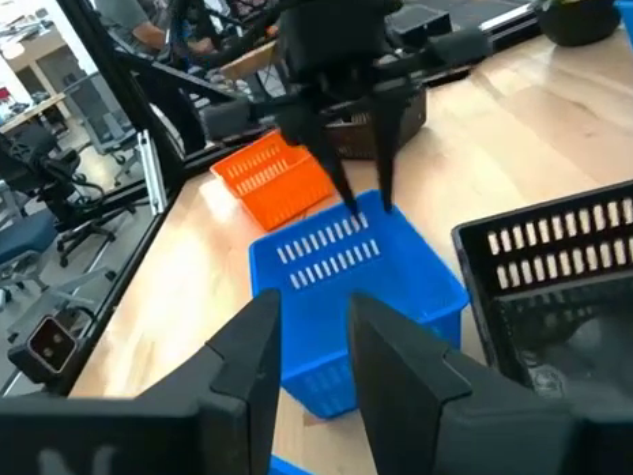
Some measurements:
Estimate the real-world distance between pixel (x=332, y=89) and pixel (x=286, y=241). 127mm
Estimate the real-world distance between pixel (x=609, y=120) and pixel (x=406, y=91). 237mm
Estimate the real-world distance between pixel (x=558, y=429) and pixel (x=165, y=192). 782mm
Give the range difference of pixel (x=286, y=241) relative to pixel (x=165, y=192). -407mm
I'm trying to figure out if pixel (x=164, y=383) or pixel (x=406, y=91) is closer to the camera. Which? pixel (x=164, y=383)
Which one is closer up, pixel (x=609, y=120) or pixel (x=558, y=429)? pixel (x=558, y=429)
